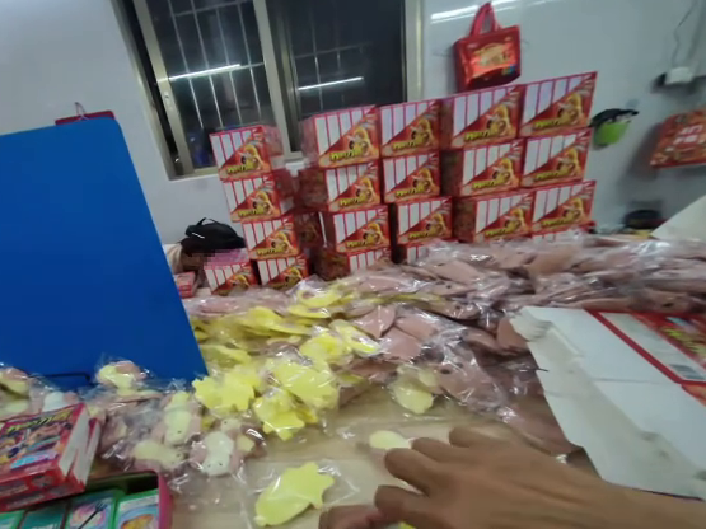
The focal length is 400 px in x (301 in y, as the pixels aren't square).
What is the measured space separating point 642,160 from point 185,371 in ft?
9.943

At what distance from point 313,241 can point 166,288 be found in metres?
0.905

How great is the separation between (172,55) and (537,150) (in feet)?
7.258

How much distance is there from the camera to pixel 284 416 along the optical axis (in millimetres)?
572

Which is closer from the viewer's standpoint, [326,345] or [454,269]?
[326,345]

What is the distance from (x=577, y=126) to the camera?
1.213 metres

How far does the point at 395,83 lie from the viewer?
2.701 meters

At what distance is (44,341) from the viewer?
635mm

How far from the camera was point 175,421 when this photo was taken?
54.2 centimetres

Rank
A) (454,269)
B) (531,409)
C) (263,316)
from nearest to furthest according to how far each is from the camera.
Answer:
(531,409)
(263,316)
(454,269)

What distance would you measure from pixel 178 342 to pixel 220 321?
0.118m

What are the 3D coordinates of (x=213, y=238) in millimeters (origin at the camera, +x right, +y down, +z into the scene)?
(-532, -133, 1463)

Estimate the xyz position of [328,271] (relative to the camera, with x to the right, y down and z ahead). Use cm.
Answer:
(-9.0, 3.5, 134.5)

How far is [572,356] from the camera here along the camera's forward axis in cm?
63.9

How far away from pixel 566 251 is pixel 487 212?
1.095ft

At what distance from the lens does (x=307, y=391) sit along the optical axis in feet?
1.889

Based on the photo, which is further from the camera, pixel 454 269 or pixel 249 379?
pixel 454 269

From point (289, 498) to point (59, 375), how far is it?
0.557 metres

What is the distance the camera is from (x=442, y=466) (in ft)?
0.726

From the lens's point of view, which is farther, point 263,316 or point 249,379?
point 263,316

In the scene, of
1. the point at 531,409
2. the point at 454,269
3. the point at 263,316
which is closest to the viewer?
the point at 531,409

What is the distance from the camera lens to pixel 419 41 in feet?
7.189

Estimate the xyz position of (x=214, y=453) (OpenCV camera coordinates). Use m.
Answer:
(-0.193, 0.357, 0.507)
